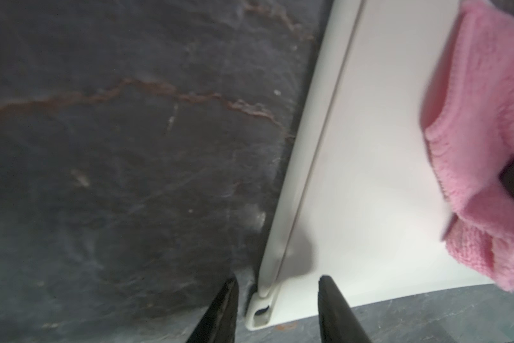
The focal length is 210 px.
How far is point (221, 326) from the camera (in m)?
0.07
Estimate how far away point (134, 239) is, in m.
0.07
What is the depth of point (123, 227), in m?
0.07
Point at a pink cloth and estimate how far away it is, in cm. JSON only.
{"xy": [510, 107], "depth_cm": 10.1}
